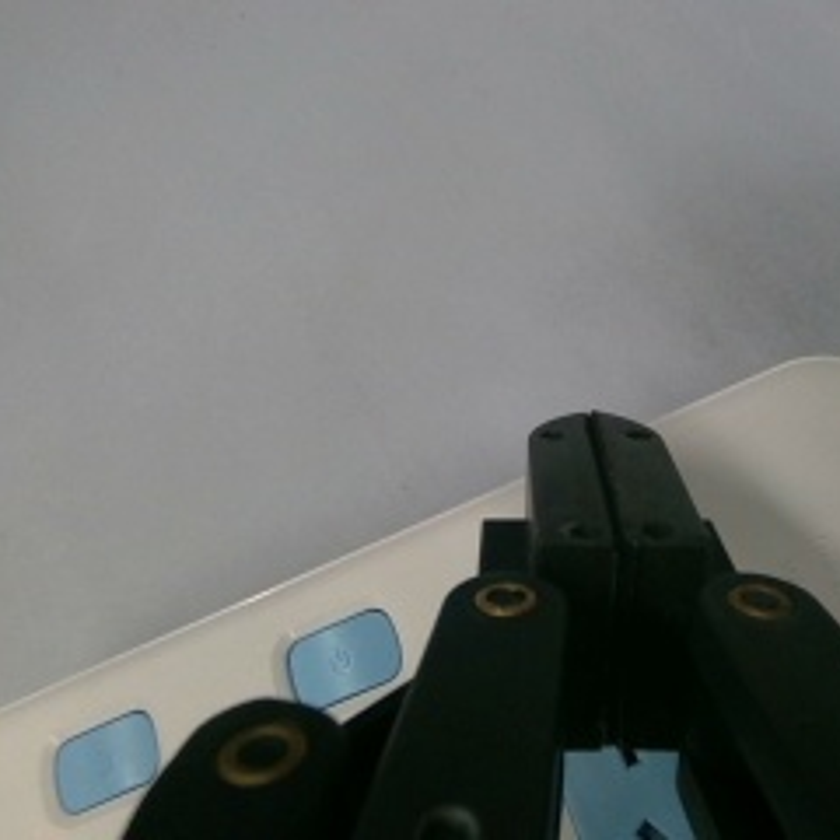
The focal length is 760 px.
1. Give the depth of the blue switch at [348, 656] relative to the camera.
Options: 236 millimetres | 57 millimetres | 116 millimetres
116 millimetres
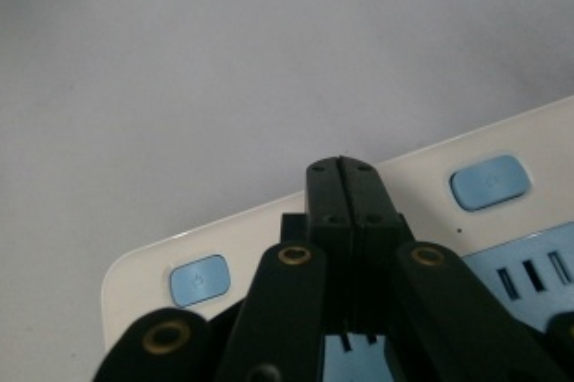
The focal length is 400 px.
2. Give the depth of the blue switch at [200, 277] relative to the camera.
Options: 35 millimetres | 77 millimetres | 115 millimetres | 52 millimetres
115 millimetres
